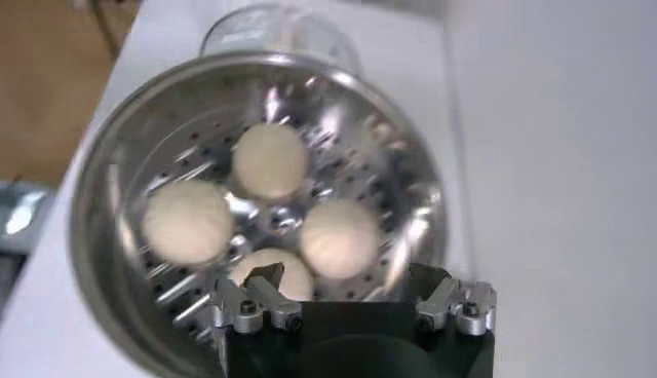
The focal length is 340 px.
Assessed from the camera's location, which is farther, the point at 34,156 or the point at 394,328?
the point at 34,156

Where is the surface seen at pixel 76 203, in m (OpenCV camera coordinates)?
(-0.187, 0.010, 0.244)

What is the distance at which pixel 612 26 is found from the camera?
0.347 metres

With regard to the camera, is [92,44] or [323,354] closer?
[323,354]

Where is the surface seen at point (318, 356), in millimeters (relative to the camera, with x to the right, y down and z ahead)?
(-5, 63, 126)

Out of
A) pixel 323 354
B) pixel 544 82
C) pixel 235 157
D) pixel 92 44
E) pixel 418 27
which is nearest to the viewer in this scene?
pixel 323 354

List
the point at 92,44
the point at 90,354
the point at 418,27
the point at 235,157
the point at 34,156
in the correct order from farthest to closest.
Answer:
1. the point at 92,44
2. the point at 34,156
3. the point at 418,27
4. the point at 90,354
5. the point at 235,157

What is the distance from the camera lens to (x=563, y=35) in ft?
1.342

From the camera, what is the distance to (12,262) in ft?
2.700

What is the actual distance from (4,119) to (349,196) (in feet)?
5.015

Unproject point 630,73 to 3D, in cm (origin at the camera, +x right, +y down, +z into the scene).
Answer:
(28.8, -11.3, 32.2)

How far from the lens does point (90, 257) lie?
0.778ft

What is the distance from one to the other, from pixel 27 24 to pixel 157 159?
1.691 meters

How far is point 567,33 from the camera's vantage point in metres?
0.404

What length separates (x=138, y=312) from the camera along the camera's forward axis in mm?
269

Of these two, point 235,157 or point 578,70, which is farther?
point 578,70

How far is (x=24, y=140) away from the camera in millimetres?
1216

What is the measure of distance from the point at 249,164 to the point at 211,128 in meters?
0.081

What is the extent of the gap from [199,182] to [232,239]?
64 millimetres

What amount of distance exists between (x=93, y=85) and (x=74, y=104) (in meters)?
0.109

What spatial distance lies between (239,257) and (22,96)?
1530 mm

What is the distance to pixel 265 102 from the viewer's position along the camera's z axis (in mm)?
385

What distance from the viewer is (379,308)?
16.0 cm
